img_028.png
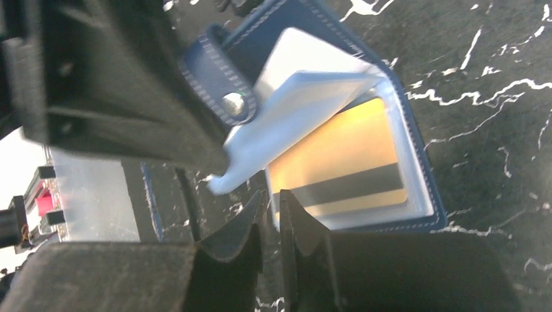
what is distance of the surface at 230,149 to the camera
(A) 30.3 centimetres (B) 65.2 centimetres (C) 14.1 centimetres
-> C
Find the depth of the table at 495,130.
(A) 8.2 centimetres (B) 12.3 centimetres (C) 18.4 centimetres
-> B
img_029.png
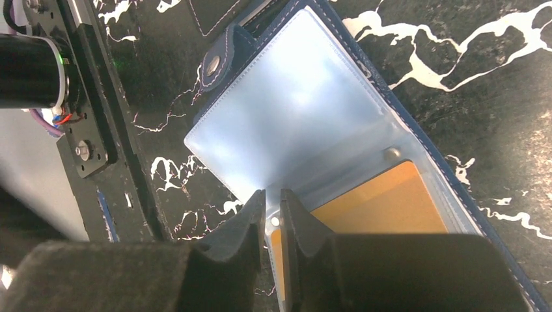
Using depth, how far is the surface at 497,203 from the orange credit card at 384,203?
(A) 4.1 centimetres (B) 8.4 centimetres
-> A
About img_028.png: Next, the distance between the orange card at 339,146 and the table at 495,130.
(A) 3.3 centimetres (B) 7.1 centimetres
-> B
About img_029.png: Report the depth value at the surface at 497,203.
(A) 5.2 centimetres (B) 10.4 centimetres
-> B
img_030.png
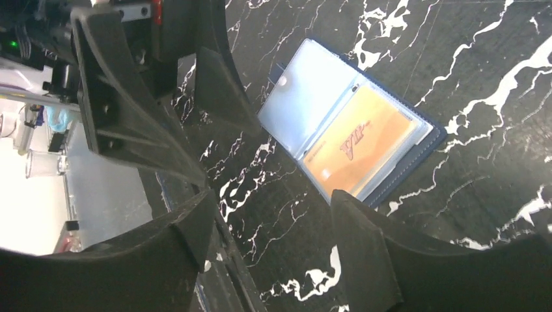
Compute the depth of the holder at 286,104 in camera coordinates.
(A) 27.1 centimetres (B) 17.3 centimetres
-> A
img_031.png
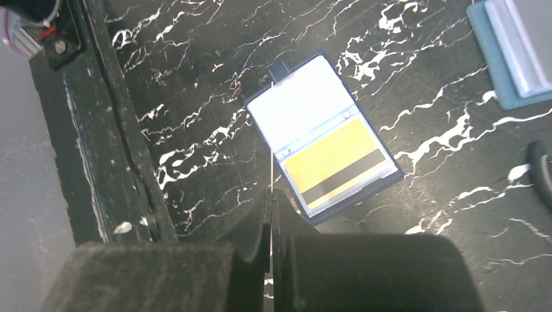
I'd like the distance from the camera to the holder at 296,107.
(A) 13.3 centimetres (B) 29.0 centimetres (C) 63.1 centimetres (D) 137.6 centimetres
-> B
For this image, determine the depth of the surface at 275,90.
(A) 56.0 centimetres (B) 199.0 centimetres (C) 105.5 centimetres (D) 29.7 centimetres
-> D
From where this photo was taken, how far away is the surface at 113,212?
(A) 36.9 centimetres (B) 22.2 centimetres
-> A
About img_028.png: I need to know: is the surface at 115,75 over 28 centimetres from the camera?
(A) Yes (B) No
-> B
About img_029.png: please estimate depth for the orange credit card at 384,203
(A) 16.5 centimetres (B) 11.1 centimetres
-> B
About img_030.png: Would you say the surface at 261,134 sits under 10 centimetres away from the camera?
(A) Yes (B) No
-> B
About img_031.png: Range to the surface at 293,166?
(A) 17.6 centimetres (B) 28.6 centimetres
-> B
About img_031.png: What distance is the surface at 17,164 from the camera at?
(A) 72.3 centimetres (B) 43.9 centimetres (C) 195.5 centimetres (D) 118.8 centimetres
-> B
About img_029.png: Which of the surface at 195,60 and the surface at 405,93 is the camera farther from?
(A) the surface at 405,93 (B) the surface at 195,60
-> B
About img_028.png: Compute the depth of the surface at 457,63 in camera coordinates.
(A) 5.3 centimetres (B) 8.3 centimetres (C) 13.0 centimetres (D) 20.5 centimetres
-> C
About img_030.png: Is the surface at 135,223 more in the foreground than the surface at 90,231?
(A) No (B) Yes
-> B
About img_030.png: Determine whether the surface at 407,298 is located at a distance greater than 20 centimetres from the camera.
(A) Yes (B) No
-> B
